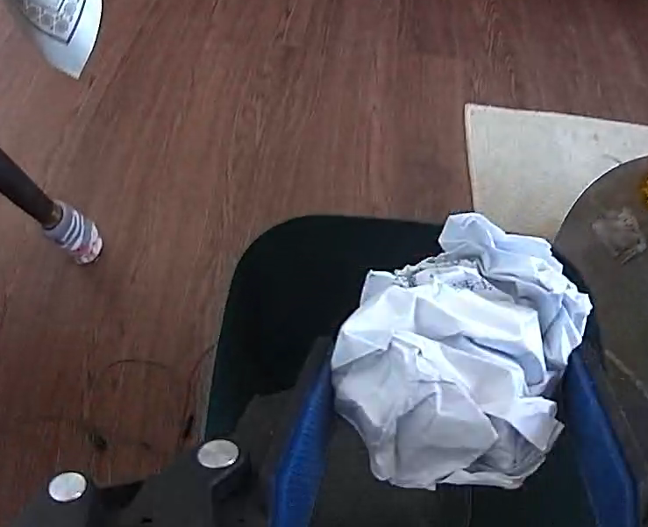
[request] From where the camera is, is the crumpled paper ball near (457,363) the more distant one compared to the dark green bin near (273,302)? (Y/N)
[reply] N
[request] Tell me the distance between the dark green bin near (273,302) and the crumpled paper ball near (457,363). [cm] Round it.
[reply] 28 cm
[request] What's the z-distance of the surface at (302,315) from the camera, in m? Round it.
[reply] 0.42 m
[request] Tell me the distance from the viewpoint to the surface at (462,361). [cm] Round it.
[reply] 10 cm
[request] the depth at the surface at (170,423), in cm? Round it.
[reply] 56 cm
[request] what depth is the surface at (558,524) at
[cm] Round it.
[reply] 30 cm
